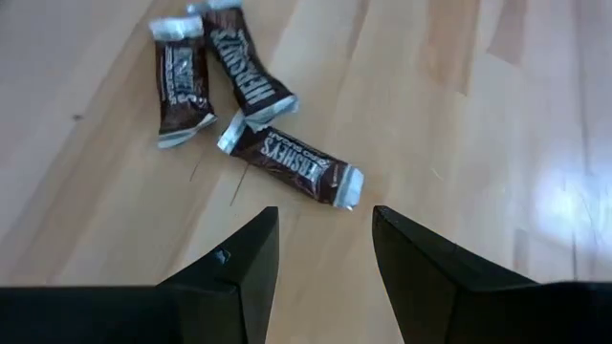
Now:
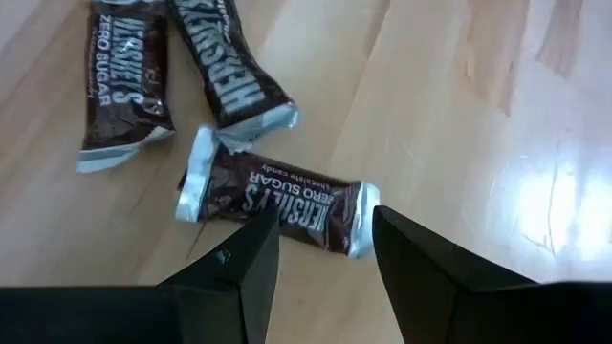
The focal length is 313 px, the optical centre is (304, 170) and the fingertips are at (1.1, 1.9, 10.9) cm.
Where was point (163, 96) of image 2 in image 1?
[207, 97]
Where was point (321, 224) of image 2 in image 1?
[315, 178]
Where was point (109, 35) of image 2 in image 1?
[171, 60]
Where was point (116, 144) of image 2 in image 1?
[180, 129]
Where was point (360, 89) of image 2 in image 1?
[345, 83]
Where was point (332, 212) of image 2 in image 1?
[324, 174]
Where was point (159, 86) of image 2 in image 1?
[204, 90]
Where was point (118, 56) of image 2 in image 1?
[178, 73]
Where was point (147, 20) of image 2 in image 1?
[193, 49]
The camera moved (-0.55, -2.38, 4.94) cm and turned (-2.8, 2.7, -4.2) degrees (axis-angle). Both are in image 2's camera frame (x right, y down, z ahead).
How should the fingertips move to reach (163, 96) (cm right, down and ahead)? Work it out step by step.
In image 1: (207, 97)
Lens distortion: small
Corrected for the turn = (207, 97) rotated by (2.8, -2.7, 4.2) degrees = (196, 72)
Parallax in x = 196 - 163 = 33 px
Pixels from centre = 196 - 304 = -108 px
Depth = (focal length * move right - pixels from centre * move ahead) / parallax = (313 * (-0.55) - (-108) * 4.94) / 33 = (-172.15 - (-533.52)) / 33 = 361.37 / 33 = 11.0 cm
Right of the camera = (x - centre x) * depth / focal length = (163 - 304) * 11.0 / 313 = -5.0 cm
Down from the camera = (y - centre y) * depth / focal length = (96 - 170) * 11.0 / 313 = -2.6 cm
Offset = (right, down, depth) - fingertips = (-5.0, -2.6, 11.0) - (1.1, 1.9, 10.9) = (-6.1, -4.5, 0.1) cm
Would closing now pinch that exact spot? no
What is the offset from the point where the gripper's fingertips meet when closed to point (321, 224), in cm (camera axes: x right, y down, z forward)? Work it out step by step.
In image 1: (315, 178)
Lens distortion: small
Corrected for the turn = (315, 178) rotated by (2.8, -2.7, 4.2) degrees = (300, 163)
Parallax in y = 163 - 224 = -61 px
Pixels from centre = 163 - 170 = -7 px
Depth = (focal length * move down - pixels from centre * move ahead) / parallax = (313 * (-2.38) - (-7) * 4.94) / (-61) = (-744.94 - (-34.58)) / (-61) = -710.36 / (-61) = 11.6 cm
Right of the camera = (x - centre x) * depth / focal length = (321 - 304) * 11.6 / 313 = 0.6 cm
Down from the camera = (y - centre y) * depth / focal length = (224 - 170) * 11.6 / 313 = 2.0 cm
Offset = (right, down, depth) - fingertips = (0.6, 2.0, 11.6) - (1.1, 1.9, 10.9) = (-0.5, 0.1, 0.7) cm
Would closing now pinch that exact spot? maybe
